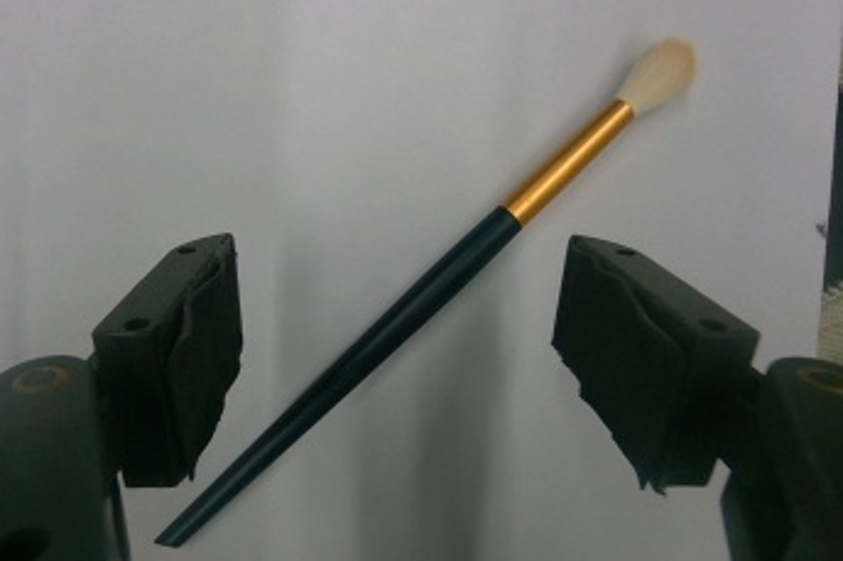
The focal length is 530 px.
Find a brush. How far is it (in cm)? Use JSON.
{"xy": [662, 72], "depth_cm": 12.3}
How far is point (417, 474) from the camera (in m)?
0.127
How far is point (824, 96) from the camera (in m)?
0.127
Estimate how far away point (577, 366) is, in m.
0.098
